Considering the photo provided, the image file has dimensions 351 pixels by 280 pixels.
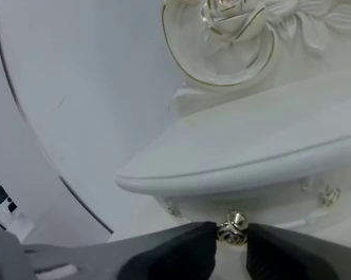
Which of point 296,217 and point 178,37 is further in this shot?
point 178,37

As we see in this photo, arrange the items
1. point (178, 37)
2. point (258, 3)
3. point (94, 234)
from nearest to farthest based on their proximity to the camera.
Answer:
point (258, 3)
point (178, 37)
point (94, 234)

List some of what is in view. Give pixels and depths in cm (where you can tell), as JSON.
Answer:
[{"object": "curved shelf", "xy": [338, 129], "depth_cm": 4.2}, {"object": "small metal knob", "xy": [233, 227]}]

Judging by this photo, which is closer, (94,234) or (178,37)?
(178,37)

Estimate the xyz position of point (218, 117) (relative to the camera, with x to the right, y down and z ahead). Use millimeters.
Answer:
(40, -21, 147)

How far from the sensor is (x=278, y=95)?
0.126 metres

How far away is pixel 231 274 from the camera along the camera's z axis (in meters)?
0.105

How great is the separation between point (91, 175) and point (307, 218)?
61.7 cm

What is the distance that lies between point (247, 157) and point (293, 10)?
0.522ft

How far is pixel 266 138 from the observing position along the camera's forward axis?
68 millimetres

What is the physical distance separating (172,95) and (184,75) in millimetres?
73

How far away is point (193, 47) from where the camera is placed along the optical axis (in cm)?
17.2

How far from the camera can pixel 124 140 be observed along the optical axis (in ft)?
1.227

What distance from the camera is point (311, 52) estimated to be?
10.8cm

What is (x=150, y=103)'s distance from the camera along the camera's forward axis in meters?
0.289

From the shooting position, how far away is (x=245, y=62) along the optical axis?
0.150 meters

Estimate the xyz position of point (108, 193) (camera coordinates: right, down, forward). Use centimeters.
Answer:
(-24.7, 18.6, 57.4)

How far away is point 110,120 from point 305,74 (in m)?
0.368
